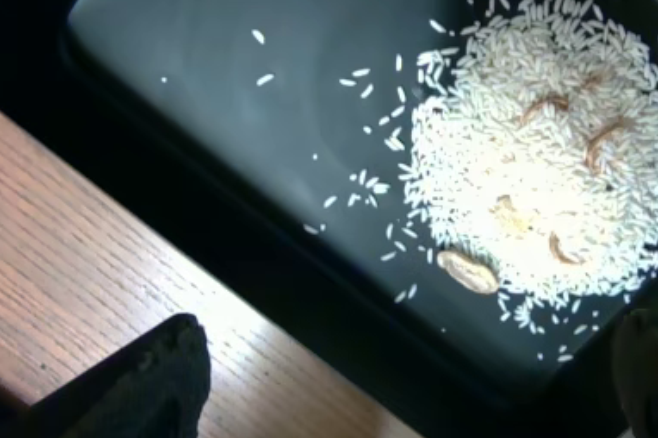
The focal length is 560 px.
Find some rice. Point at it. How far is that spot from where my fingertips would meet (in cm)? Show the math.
Where the fingertips would meet: pixel (401, 342), depth ~ 9.5 cm
Rice: pixel (553, 143), depth ~ 21.3 cm
Ahead = object depth - fingertip depth = 21.3 - 9.5 = 11.8 cm
Right of the fingertips ~ 5.7 cm
Down from the fingertips ~ -3.4 cm
Distance = sqrt(ahead**2 + right**2 + down**2) = sqrt(11.8**2 + 5.7**2 + (-3.4)**2) = 13.5 cm
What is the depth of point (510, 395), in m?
0.245
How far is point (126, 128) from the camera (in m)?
0.220
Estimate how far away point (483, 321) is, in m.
0.237
